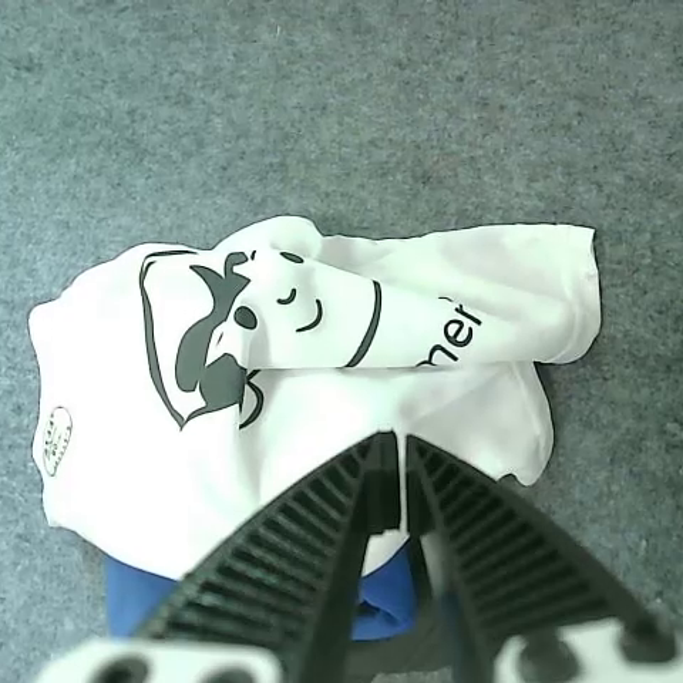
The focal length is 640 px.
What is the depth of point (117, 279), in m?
0.284
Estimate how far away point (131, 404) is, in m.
0.264
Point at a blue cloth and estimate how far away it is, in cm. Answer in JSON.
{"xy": [133, 586], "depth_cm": 28.3}
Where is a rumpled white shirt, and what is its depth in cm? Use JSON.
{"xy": [312, 357], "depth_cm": 25.4}
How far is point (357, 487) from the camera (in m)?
0.113
